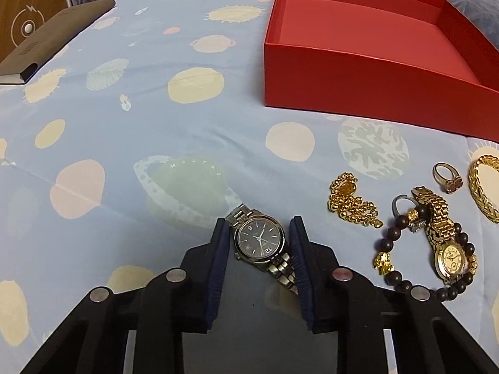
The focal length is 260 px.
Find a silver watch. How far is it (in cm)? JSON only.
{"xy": [259, 237], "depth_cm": 11.6}
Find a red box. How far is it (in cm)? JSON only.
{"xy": [361, 45], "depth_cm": 23.0}
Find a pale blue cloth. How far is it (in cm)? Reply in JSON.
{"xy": [177, 165], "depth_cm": 14.8}
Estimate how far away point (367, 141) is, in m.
0.158
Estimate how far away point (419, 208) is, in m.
0.123
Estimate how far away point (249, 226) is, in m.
0.120
